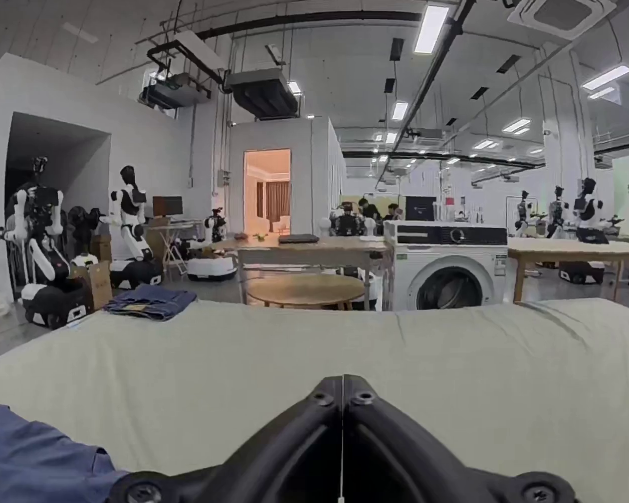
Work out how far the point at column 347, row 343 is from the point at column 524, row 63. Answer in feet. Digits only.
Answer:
28.8
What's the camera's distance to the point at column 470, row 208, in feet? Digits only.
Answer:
23.0
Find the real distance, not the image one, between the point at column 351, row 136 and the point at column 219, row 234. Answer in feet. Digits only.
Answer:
20.4
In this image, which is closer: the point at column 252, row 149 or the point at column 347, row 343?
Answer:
point at column 347, row 343
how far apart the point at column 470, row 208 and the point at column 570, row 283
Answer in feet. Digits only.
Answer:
14.5
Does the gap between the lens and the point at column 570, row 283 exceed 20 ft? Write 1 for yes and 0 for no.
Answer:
0
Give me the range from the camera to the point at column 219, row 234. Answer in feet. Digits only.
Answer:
12.3
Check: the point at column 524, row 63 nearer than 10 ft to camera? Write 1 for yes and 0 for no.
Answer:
0
